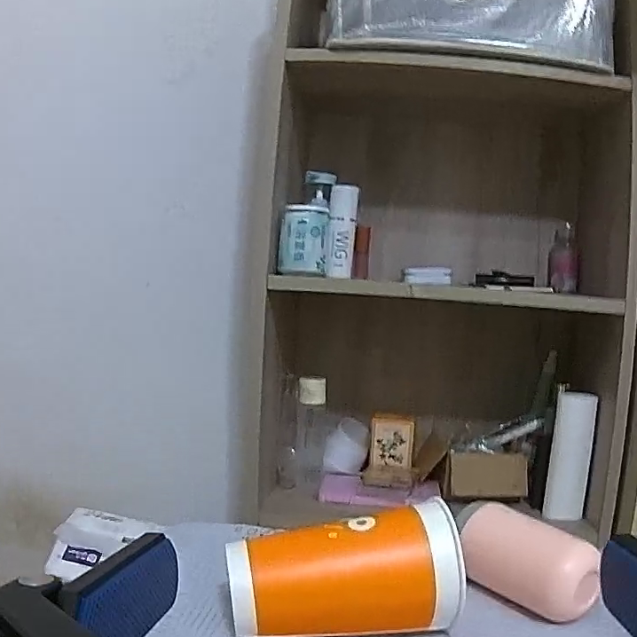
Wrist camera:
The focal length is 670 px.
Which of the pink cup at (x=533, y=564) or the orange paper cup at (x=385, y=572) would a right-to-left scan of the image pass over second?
the orange paper cup
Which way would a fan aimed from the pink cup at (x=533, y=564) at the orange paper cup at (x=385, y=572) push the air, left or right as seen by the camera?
left
